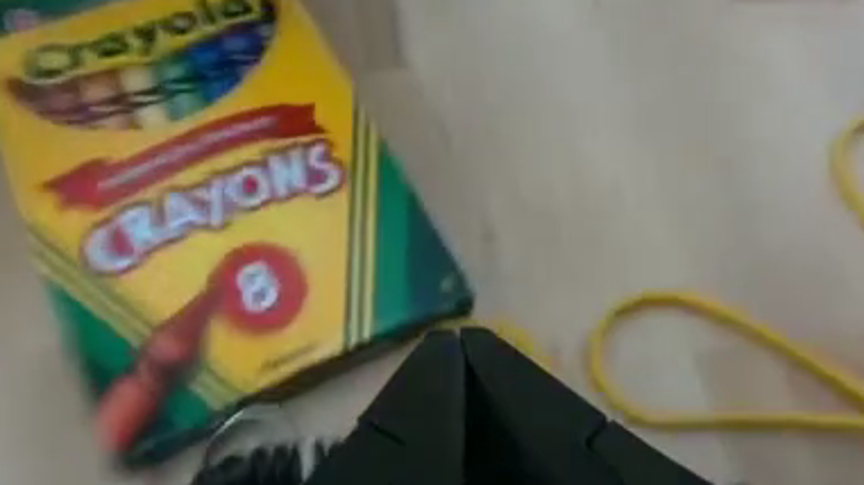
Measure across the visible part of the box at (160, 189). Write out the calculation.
Physical size ≈ 6.9 cm
Edge pixels: (34, 250), (352, 98)
Size in the image = sqrt((352 - 34)^2 + (250 - 98)^2) = 352 px
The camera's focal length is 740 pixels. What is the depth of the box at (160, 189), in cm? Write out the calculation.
Depth = focal length * physical size / size in the image = 740 * 6.9 / 352 = 14.5 cm
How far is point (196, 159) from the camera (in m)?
0.147
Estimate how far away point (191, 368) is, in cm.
12.8
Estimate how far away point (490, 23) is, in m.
0.188
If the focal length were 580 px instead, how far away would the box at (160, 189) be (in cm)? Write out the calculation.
Depth = focal length * physical size / size in the image = 580 * 6.9 / 352 = 11.4 cm
